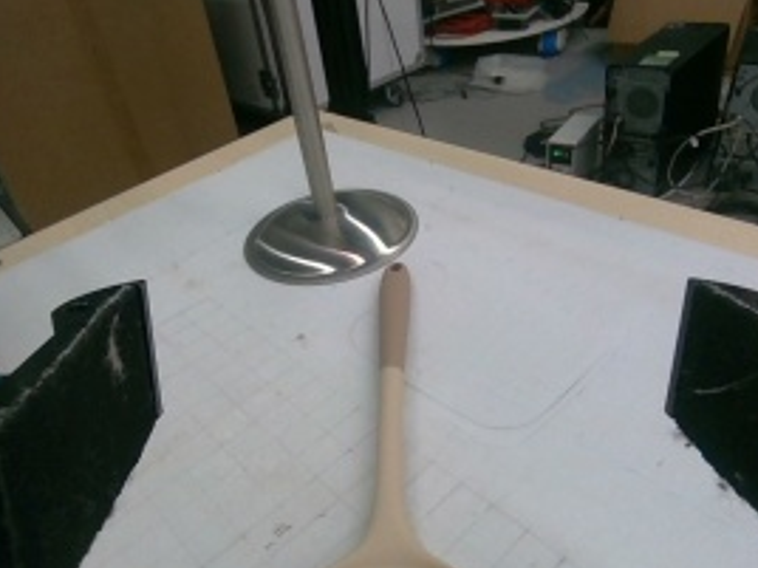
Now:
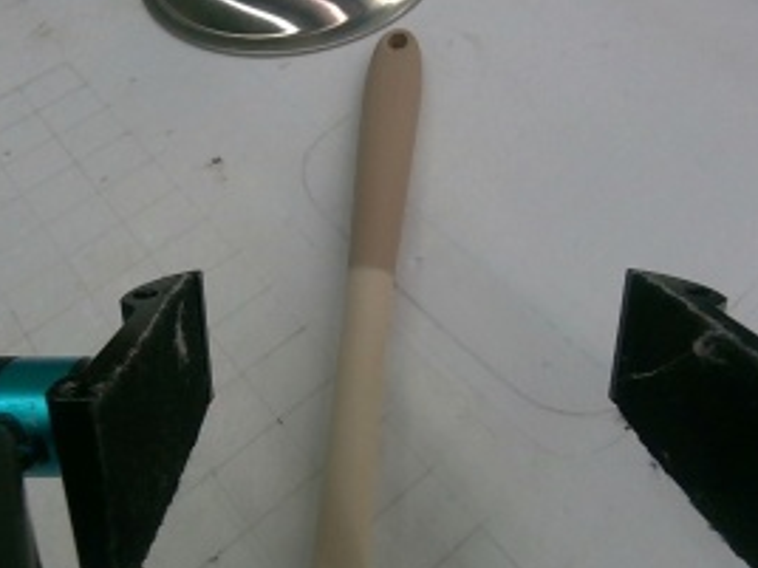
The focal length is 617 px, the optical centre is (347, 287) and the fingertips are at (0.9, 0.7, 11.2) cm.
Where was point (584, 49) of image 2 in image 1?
[500, 262]
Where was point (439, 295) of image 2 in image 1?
[430, 384]
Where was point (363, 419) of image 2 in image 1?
[394, 440]
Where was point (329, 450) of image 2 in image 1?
[378, 459]
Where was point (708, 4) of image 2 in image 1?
[567, 234]
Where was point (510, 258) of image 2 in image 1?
[466, 363]
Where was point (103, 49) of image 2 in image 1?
[227, 289]
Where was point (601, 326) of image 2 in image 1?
[517, 389]
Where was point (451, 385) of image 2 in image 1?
[440, 423]
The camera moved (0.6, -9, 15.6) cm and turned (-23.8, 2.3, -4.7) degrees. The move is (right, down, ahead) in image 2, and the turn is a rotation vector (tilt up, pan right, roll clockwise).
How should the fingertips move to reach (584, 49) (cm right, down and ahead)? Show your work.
Same point in image 1: (500, 262)
Lens distortion: small
Without the rotation = (500, 262) rotated by (23.8, -2.3, 4.7) degrees = (502, 0)
Shift in x = 502 − 584 = -82 px
Pixels from centre = 502 − 347 = 155 px
Depth = (focal length × move right − pixels from centre × move ahead) ÷ shift = (617 × 0.6 − 155 × 15.6) ÷ (-82) = (370.2 − 2418) ÷ (-82) = -2047.8 ÷ (-82) = 25.0 cm
Right of the camera = (x − centre x) × depth ÷ focal length = (584 − 347) × 25.0 ÷ 617 = 9.6 cm
Down from the camera = (y − centre y) × depth ÷ focal length = (49 − 287) × 25.0 ÷ 617 = -9.6 cm
From the fingertips = (right, down, depth) − fingertips = (9.6, -9.6, 25.0) − (0.9, 0.7, 11.2) = (8.7, -10.3, 13.8) cm
Between the fingers? no
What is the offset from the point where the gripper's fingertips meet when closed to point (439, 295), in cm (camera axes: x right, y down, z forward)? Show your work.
Same point in image 1: (430, 384)
Lens distortion: small
Without the rotation = (430, 384) rotated by (23.8, -2.3, 4.7) degrees = (408, 129)
Shift in y = 129 − 295 = -166 px
Pixels from centre = 129 − 287 = -158 px
Depth = (focal length × move down − pixels from centre × move ahead) ÷ shift = (617 × (-9) − (-158) × 15.6) ÷ (-166) = (-5553 − (-2464.8)) ÷ (-166) = -3088.2 ÷ (-166) = 18.6 cm
Right of the camera = (x − centre x) × depth ÷ focal length = (439 − 347) × 18.6 ÷ 617 = 2.8 cm
Down from the camera = (y − centre y) × depth ÷ focal length = (295 − 287) × 18.6 ÷ 617 = 0.2 cm
From the fingertips = (right, down, depth) − fingertips = (2.8, 0.2, 18.6) − (0.9, 0.7, 11.2) = (1.9, -0.5, 7.4) cm
Between the fingers? no
